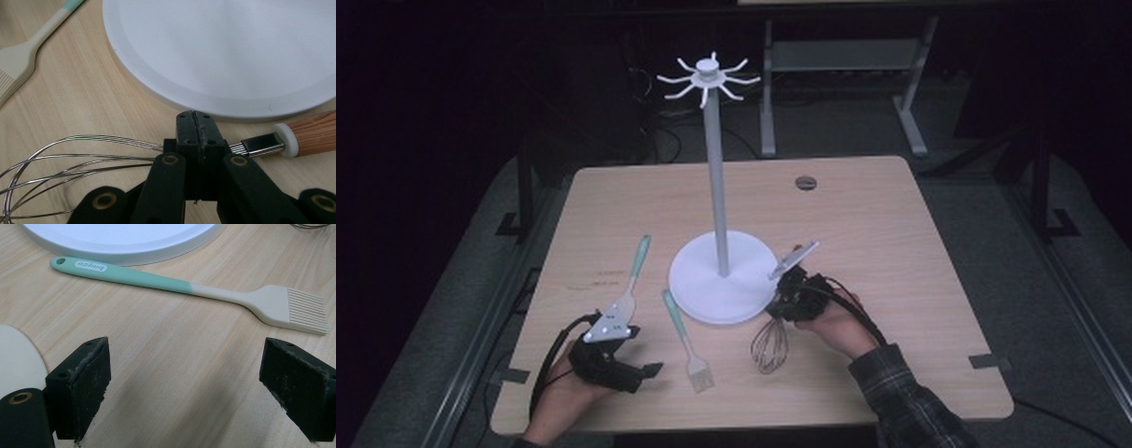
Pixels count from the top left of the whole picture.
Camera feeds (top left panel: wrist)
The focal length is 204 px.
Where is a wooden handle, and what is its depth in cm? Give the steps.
Pixel: (329, 134)
Edges: (327, 112), (335, 150)
Apparent size = √((335 − 327)² + (150 − 112)²) = 39 px
True size ≈ 2.0 cm
Distance from the camera = focal length × true size / apparent size = 204 × 2.0 / 39 = 10.5 cm
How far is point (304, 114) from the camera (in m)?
0.129
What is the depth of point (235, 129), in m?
0.130
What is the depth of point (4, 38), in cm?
17.2
